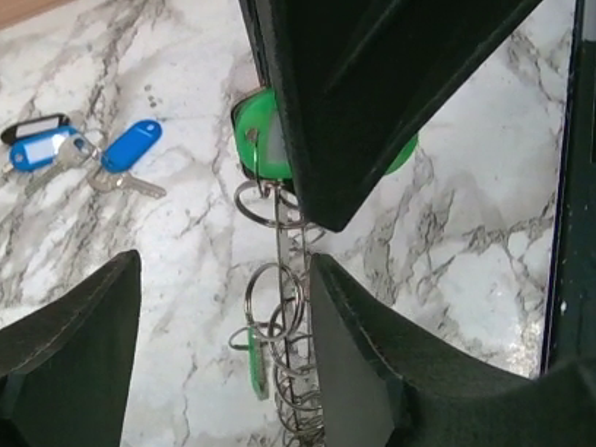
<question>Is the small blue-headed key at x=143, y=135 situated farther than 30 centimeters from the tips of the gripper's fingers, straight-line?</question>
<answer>no</answer>
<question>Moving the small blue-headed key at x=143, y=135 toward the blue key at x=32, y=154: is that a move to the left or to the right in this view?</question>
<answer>left</answer>
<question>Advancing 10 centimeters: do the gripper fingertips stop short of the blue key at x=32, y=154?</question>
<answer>yes</answer>
